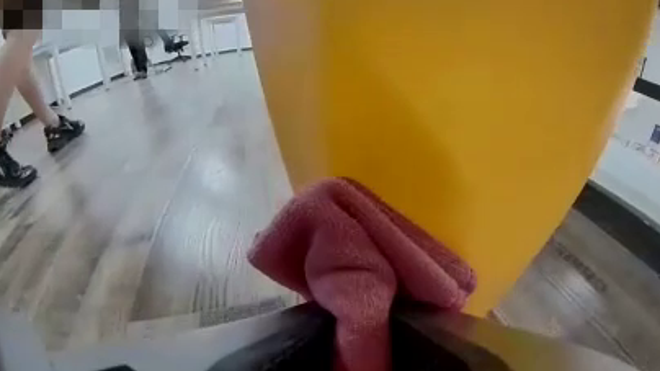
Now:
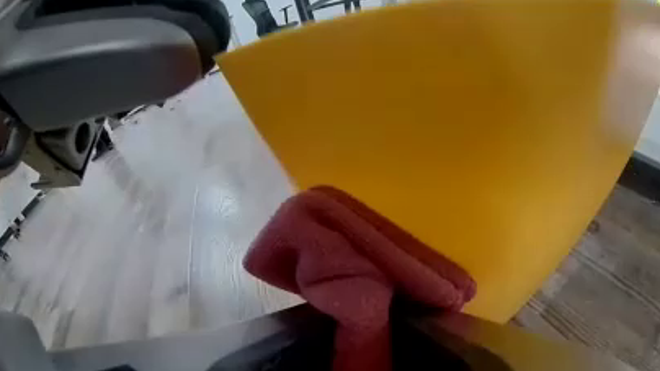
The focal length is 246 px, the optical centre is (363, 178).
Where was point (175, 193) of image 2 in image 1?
[173, 142]
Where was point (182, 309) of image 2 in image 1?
[139, 257]
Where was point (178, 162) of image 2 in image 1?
[186, 115]
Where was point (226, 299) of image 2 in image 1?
[190, 260]
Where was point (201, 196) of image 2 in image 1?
[198, 152]
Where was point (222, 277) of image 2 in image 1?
[194, 236]
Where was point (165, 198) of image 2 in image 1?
[162, 144]
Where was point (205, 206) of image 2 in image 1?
[199, 162]
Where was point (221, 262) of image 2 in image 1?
[197, 220]
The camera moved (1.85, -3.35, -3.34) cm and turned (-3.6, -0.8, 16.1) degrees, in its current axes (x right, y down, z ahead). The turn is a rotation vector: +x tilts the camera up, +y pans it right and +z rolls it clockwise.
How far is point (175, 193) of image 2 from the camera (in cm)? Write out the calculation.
Same point in image 1: (173, 142)
Lens distortion: too large to triangulate
Depth: about 67.2 cm
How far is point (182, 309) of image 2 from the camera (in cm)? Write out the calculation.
Same point in image 1: (139, 257)
Lens distortion: too large to triangulate
Depth: about 32.6 cm
